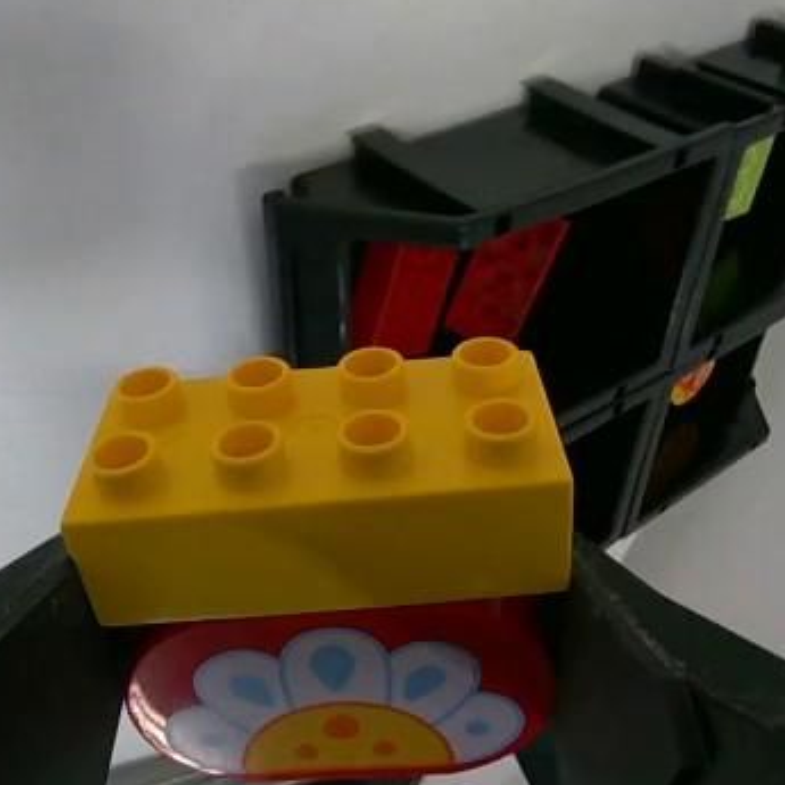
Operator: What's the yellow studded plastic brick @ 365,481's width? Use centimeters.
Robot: 3.5
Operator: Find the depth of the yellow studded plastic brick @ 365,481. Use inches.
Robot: 4.5
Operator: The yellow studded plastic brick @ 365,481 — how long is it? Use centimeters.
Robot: 6.4
